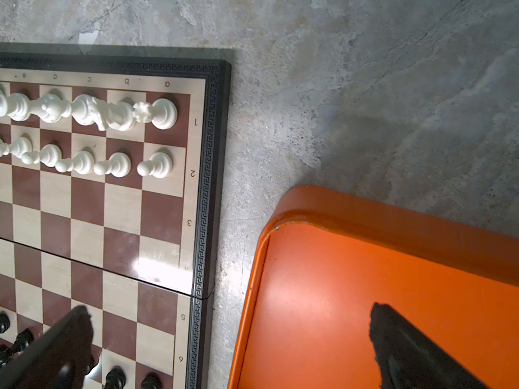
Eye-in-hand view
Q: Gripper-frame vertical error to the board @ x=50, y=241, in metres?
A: down: 0.068
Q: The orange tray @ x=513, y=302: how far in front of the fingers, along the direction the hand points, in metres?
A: 0.035
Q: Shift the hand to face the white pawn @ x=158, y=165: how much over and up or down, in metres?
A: left: 0.042, up: 0.007
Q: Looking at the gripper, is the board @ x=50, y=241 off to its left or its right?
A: left
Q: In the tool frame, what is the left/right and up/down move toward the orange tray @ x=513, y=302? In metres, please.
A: right: 0.148, down: 0.039
